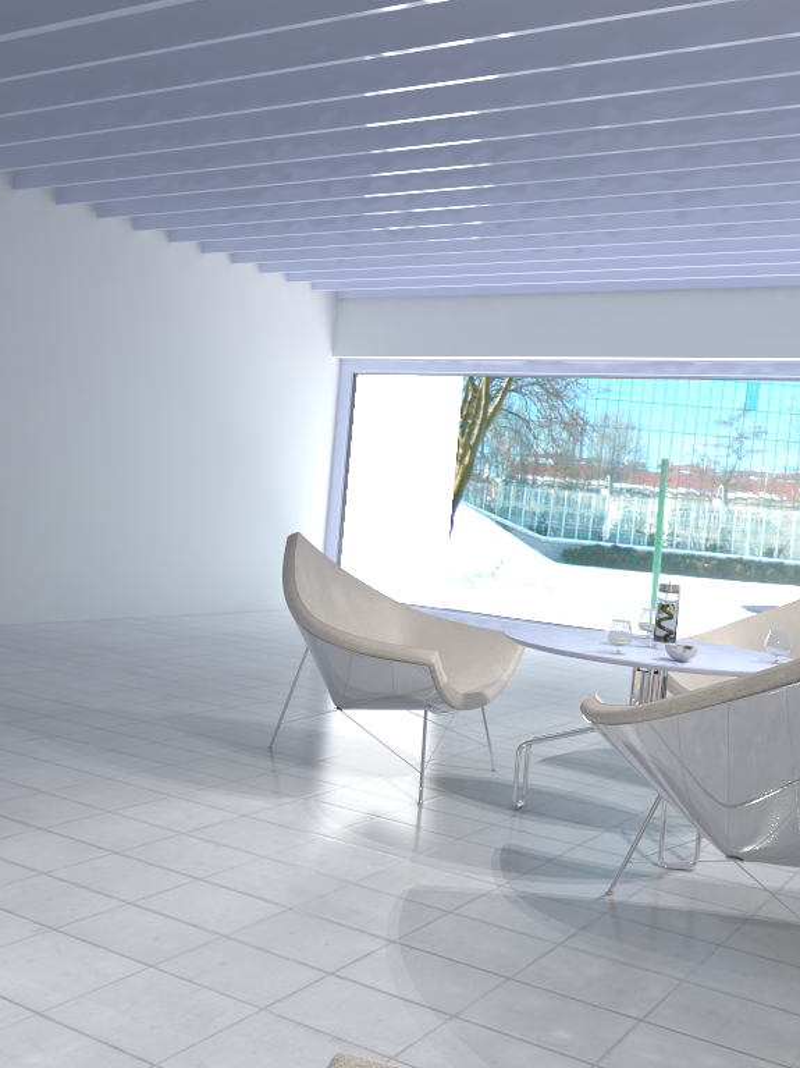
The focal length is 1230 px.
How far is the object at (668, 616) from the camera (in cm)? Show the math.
Endpoints: (669, 582), (664, 642)
Actual size ~ 17.2 cm
Size in the image = sqrt((669 - 664)**2 + (642 - 582)**2) = 60 px
Depth = focal length * actual size / size in the image = 1230 * 17.2 / 60 = 352.6 cm
